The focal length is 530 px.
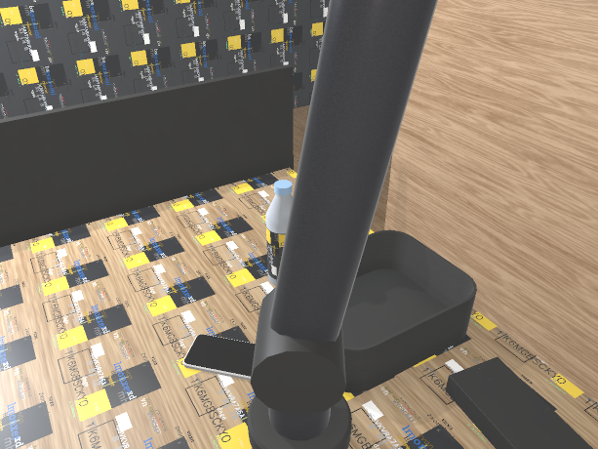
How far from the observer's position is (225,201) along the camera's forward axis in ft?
3.936

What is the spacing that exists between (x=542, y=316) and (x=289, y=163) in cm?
69.9

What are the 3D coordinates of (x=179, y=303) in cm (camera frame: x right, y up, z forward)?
(-21.0, -13.7, 90.5)

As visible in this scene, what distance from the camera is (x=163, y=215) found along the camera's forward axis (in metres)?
1.150

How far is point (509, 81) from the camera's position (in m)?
1.140

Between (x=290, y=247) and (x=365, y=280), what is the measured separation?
18.52 inches

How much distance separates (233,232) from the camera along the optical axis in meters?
1.091

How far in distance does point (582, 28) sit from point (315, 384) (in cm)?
83.0

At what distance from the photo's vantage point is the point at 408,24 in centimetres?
38.1

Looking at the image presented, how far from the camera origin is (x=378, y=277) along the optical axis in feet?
3.157

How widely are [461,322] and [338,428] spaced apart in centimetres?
26.9

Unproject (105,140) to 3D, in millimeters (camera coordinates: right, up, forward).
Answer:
(-396, 173, 1059)

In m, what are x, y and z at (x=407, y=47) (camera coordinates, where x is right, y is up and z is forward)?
(0.079, 0.129, 0.391)

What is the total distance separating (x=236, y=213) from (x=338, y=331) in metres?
0.634

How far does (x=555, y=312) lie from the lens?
1.206 meters

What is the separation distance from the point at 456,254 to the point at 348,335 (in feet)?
2.268

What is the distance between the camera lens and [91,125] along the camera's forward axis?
1.030 meters

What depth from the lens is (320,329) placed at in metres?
0.542
